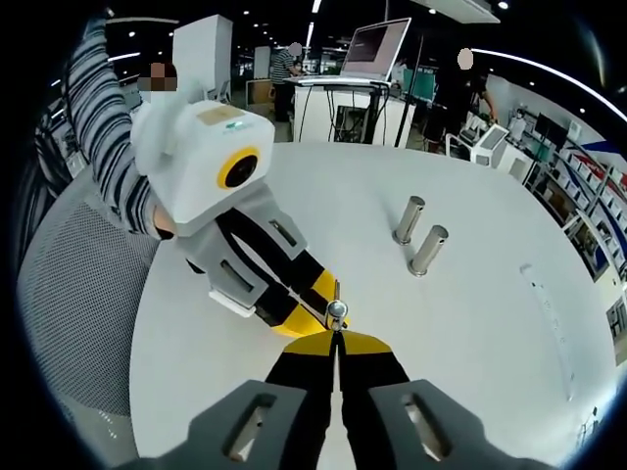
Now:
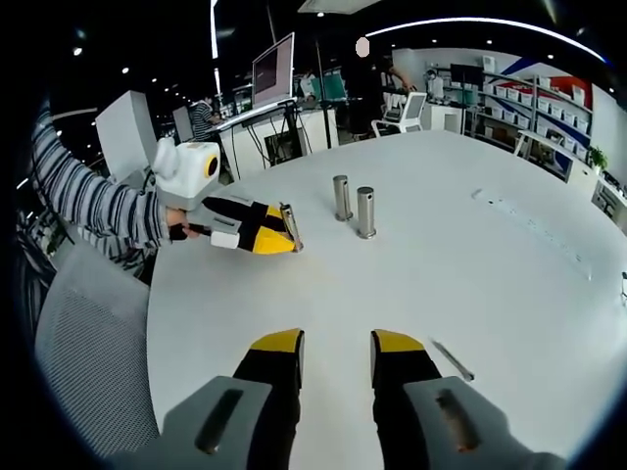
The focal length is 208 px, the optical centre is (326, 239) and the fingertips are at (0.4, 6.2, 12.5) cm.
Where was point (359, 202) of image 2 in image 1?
[427, 238]
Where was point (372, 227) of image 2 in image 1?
[426, 267]
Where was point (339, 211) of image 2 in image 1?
[398, 231]
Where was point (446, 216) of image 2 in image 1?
[493, 284]
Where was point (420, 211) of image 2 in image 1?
[473, 268]
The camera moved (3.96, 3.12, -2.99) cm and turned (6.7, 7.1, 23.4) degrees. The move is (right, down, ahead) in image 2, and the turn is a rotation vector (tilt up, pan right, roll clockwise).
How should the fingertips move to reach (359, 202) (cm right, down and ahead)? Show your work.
Match in image 1: (427, 238)
Lens distortion: too large to triangulate
Depth ≈ 24.1 cm
Right of the camera = (x - centre x) × depth / focal length = (359 - 326) × 24.1 / 208 = 3.8 cm
Down from the camera = (y - centre y) × depth / focal length = (202 - 239) × 24.1 / 208 = -4.3 cm
Offset = (right, down, depth) - fingertips = (3.8, -4.3, 24.1) - (0.4, 6.2, 12.5) = (3.4, -10.5, 11.6) cm
Would closing now pinch that exact spot? no
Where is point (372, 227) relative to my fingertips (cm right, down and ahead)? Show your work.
Match in image 1: (426, 267)
Lens distortion: too large to triangulate
Depth ≈ 25.9 cm
Right of the camera ≈ 5.9 cm
Down from the camera ≈ -1.6 cm
Offset = (right, down, depth) - fingertips = (5.9, -1.6, 25.9) - (0.4, 6.2, 12.5) = (5.5, -7.8, 13.4) cm
Would closing now pinch that exact spot? no
